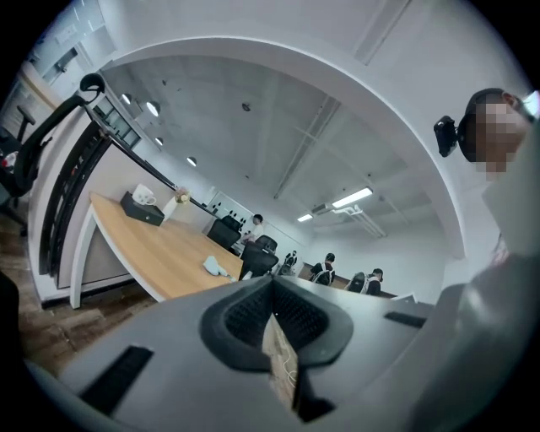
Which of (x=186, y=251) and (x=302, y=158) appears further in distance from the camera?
(x=302, y=158)

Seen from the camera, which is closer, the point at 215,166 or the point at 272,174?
the point at 272,174

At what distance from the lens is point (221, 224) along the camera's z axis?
2078mm

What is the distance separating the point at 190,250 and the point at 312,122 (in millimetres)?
2772

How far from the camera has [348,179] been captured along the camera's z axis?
2829mm

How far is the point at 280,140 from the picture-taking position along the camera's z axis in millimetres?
3099

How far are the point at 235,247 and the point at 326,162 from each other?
9.296 feet

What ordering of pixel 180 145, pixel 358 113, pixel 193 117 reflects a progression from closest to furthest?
1. pixel 358 113
2. pixel 193 117
3. pixel 180 145

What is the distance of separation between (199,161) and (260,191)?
10.779 feet

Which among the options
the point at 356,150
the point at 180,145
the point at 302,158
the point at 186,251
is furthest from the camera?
the point at 180,145

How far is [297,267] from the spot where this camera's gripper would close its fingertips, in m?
6.123

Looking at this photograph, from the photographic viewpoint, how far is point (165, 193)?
78.3 cm

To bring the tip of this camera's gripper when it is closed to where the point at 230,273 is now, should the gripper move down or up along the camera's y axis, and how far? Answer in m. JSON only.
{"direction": "down", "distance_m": 0.347}

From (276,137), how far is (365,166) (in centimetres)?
228.6

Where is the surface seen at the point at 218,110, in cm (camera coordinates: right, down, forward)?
(-156.2, -312.0, 301.4)

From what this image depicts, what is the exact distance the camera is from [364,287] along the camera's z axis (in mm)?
1724

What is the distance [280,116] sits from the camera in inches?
96.51

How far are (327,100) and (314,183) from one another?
2.393 metres

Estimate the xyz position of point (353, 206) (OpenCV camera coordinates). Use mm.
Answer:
(1970, -196, 2701)

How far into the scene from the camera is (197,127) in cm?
411.9

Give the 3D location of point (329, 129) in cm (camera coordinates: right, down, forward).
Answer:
(112.8, -163.3, 205.2)

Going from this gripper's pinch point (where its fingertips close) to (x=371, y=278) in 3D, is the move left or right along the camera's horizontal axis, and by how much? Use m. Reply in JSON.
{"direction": "right", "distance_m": 1.738}

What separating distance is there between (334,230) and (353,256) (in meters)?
1.664

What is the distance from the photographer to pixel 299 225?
5.961m

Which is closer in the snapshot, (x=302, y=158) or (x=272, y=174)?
(x=302, y=158)

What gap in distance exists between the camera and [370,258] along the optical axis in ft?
8.865

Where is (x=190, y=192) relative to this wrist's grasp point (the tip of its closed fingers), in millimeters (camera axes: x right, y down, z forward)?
(-623, -220, 767)
